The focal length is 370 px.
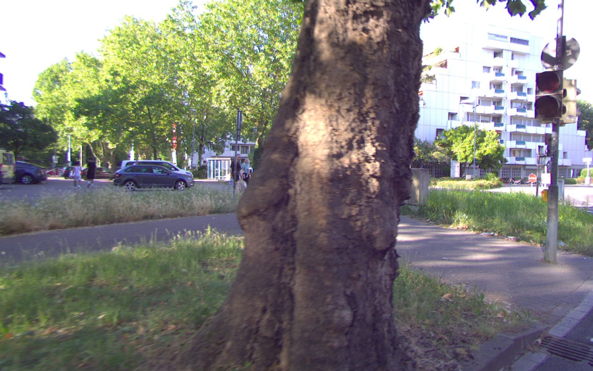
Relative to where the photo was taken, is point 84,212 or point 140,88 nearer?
point 84,212

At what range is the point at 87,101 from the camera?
106 ft

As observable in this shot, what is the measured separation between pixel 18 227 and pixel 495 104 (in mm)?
67910

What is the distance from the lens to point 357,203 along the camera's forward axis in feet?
47.8

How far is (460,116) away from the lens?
61.1 metres

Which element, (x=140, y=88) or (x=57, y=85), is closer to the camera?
(x=140, y=88)

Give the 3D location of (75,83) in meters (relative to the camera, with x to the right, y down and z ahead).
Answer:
(-31.19, -13.94, 54.52)

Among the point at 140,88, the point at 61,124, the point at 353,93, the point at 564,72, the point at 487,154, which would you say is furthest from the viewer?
the point at 61,124

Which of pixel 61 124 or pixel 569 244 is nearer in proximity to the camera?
pixel 569 244

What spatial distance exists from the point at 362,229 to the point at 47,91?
231ft

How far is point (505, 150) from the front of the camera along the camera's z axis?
63.3 m

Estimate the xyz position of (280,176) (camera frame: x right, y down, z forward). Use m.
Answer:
(-0.10, -0.06, 2.48)

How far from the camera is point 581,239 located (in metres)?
7.65

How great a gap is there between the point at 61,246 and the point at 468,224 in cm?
882

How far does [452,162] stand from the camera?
53.2 meters

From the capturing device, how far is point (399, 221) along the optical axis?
396 inches

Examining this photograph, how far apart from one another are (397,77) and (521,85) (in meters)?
76.2

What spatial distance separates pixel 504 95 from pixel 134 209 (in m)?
68.7

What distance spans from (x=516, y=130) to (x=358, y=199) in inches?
2474

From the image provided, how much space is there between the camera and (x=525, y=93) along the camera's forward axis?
207ft

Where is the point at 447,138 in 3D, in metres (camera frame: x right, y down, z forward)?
(23.46, -6.90, 56.69)

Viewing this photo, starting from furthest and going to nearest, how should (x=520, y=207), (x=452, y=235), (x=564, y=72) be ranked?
(x=520, y=207), (x=452, y=235), (x=564, y=72)

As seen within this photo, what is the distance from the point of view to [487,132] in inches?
2110
